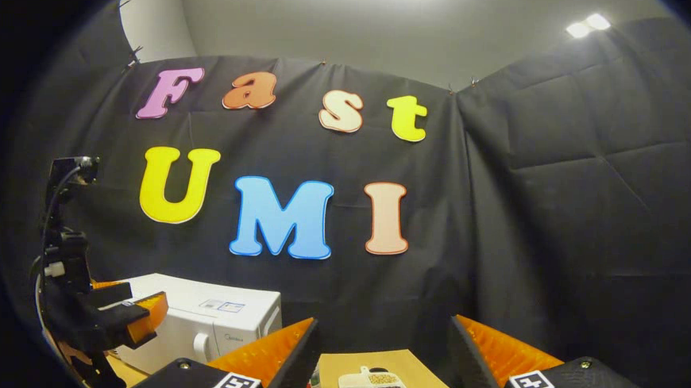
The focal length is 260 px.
**Question:** What's the camera depth reading for point (533, 129)?
a) 652 mm
b) 1222 mm
**Answer:** a

**Question:** What's the camera depth reading for point (406, 374)?
a) 335 mm
b) 226 mm
c) 496 mm
**Answer:** c

**Question:** What's the camera depth reading for point (534, 201)?
a) 1035 mm
b) 349 mm
c) 601 mm
d) 1781 mm
**Answer:** c

**Question:** What's the camera depth reading for point (360, 313)?
a) 1465 mm
b) 802 mm
**Answer:** b

